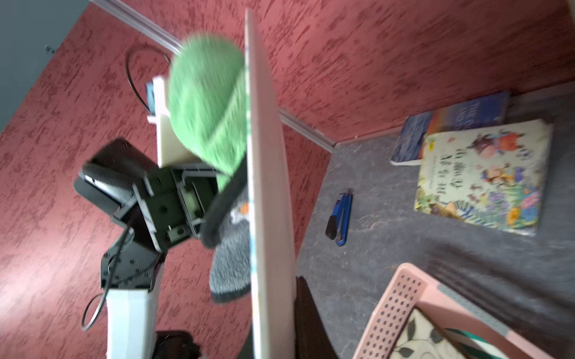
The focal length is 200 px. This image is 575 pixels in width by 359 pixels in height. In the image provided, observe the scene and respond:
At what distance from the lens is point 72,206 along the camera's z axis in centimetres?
58.4

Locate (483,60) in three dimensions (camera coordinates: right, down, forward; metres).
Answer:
(0.369, -0.198, 0.372)

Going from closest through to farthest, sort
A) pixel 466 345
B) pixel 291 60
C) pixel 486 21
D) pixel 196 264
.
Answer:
pixel 466 345 < pixel 486 21 < pixel 291 60 < pixel 196 264

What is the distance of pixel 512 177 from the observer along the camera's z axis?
332 millimetres

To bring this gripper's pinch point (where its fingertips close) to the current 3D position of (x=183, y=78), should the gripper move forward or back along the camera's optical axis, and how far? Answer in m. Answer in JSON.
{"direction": "forward", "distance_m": 0.025}

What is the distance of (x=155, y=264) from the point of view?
0.932 ft

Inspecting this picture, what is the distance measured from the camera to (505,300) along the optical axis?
0.989 ft

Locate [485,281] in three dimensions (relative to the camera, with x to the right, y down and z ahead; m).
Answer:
(0.326, 0.160, 0.326)

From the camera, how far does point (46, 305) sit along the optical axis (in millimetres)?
558

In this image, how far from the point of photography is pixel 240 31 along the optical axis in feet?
1.757

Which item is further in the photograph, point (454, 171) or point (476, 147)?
point (454, 171)

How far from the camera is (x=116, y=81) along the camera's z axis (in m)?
0.634

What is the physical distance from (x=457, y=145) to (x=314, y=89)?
394 millimetres

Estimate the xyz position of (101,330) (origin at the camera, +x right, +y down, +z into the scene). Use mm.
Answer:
(-545, 433, 603)

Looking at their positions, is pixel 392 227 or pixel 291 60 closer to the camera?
pixel 392 227

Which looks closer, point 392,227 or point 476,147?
point 476,147

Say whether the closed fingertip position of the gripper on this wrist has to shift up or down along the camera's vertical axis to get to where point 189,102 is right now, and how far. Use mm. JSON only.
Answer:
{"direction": "up", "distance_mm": 91}

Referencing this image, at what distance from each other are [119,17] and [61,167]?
46.2 cm

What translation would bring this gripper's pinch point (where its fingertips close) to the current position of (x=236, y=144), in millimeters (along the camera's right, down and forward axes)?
(-27, -68, 20)

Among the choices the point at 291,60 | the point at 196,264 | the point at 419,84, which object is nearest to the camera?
the point at 419,84

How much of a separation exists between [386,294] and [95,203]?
466mm

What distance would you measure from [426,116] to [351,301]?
0.489m

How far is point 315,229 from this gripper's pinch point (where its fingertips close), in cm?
70.3

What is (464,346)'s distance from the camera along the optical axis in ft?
0.960

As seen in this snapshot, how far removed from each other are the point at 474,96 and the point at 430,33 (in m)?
0.192

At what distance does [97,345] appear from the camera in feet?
1.964

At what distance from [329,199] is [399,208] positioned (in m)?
0.289
